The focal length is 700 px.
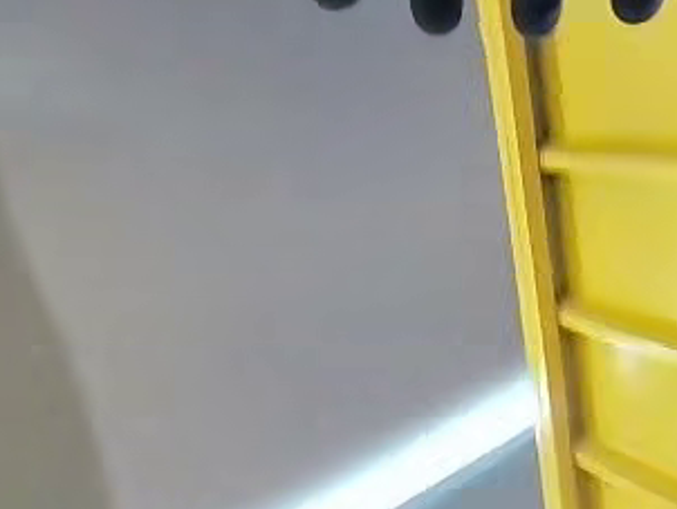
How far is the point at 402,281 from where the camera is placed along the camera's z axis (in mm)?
761

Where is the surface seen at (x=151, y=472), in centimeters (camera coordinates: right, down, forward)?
(-16.4, 19.6, 70.4)

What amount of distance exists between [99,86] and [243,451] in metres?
0.366

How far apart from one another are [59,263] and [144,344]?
3.92 inches

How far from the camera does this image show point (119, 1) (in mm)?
615

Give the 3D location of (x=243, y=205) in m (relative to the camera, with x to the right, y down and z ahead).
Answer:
(-0.086, -0.047, 0.684)

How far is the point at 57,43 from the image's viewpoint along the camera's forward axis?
60.9 cm

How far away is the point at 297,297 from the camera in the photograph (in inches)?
28.37

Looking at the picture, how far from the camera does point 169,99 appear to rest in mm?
644

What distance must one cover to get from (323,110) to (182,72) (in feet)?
0.427

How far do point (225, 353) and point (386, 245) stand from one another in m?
0.188

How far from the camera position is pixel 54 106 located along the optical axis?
0.617 m

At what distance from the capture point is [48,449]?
0.665m

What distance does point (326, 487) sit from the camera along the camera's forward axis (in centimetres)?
78.0

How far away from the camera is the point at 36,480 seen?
0.664 m

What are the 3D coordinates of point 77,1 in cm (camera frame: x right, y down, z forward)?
(-20.5, -20.5, 60.6)

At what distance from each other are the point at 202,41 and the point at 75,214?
0.181 metres
